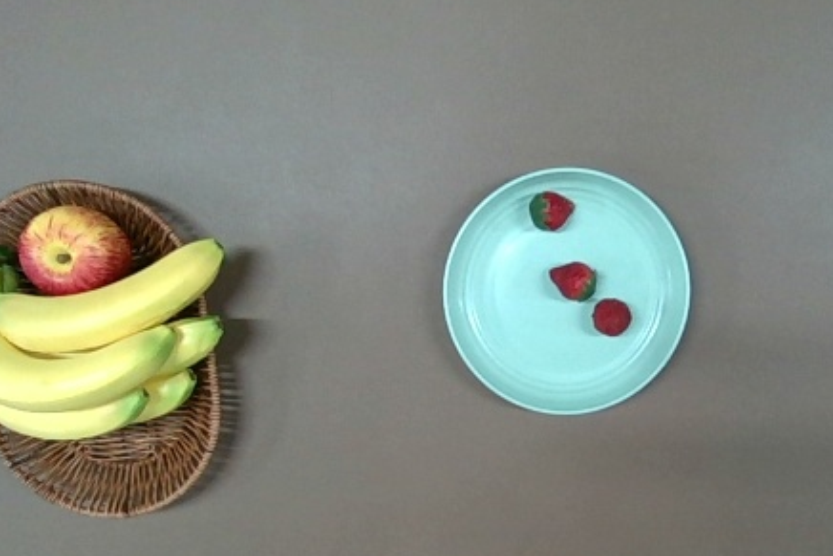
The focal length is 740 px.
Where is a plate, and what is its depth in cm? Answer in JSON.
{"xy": [516, 339], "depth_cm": 62.6}
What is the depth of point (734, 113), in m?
0.596
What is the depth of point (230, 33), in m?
0.589
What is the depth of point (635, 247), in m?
0.611
